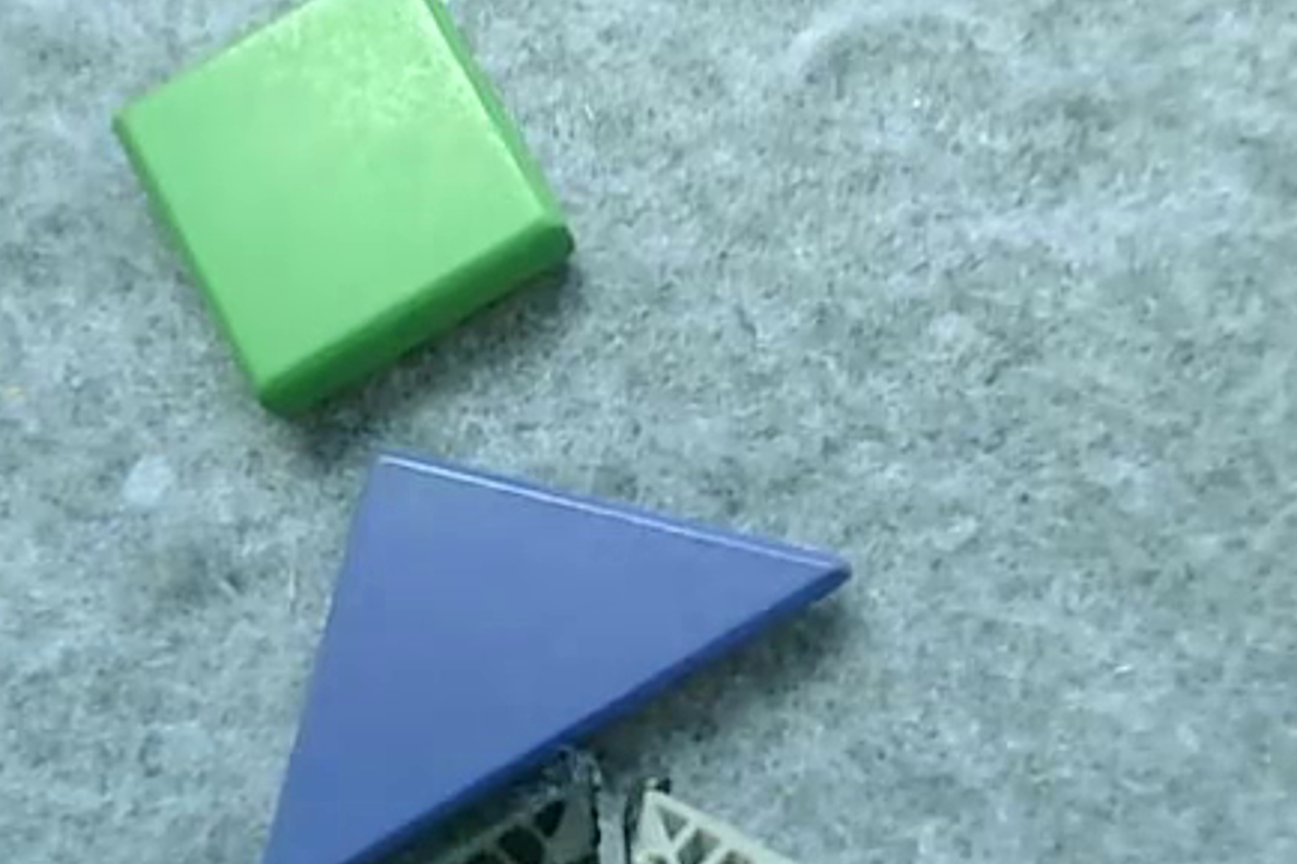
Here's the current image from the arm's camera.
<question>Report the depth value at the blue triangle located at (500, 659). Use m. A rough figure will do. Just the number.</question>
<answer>0.13</answer>
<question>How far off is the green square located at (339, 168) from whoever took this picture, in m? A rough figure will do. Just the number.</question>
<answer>0.13</answer>
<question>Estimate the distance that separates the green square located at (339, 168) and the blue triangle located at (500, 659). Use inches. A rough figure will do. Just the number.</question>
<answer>2</answer>
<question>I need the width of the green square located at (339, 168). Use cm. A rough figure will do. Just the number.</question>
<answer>4</answer>
